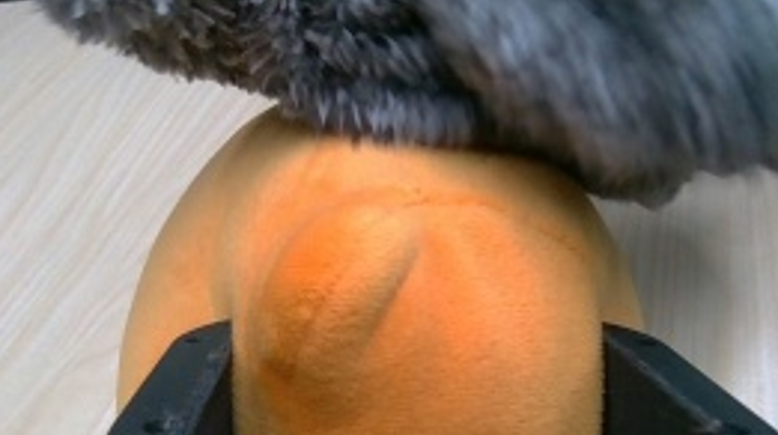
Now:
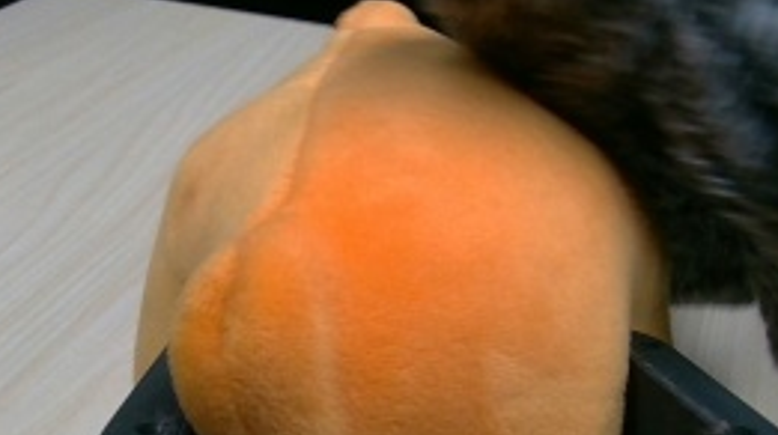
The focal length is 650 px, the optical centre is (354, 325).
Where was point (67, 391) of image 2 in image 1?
[15, 412]
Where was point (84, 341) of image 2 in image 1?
[28, 357]
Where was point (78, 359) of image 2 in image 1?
[24, 376]
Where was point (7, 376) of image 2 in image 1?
out of view
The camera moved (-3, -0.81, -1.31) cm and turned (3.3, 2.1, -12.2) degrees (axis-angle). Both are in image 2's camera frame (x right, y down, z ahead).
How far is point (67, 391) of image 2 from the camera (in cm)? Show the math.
Match in image 1: (15, 412)
Lens distortion: small
Corrected for the turn = (15, 412) rotated by (-3.3, -2.1, 12.2) degrees = (-33, 374)
Parallax in x = -33 - 67 = -100 px
Pixels from centre = -33 - 354 = -387 px
Depth = (focal length × move right - pixels from centre × move ahead) / parallax = (650 × (-3) - (-387) × (-1.31)) / (-100) = (-1950 - 506.97) / (-100) = -2456.97 / (-100) = 24.6 cm
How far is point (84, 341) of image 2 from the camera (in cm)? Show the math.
Match in image 1: (28, 357)
Lens distortion: small
Corrected for the turn = (28, 357) rotated by (-3.3, -2.1, 12.2) degrees = (-6, 322)
Parallax in x = -6 - 84 = -90 px
Pixels from centre = -6 - 354 = -360 px
Depth = (focal length × move right - pixels from centre × move ahead) / parallax = (650 × (-3) - (-360) × (-1.31)) / (-90) = (-1950 - 471.6) / (-90) = -2421.6 / (-90) = 26.9 cm
